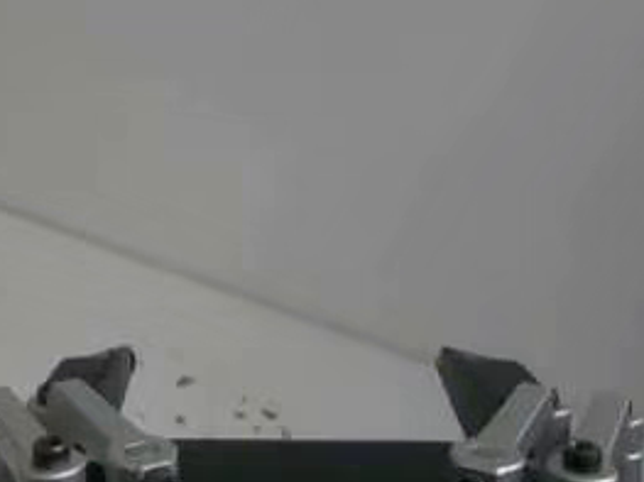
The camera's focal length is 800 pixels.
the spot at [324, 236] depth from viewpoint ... 61 cm
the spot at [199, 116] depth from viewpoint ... 59 cm
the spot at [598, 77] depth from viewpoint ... 54 cm
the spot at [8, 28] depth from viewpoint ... 60 cm
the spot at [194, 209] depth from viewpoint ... 62 cm
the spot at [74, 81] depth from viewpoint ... 60 cm
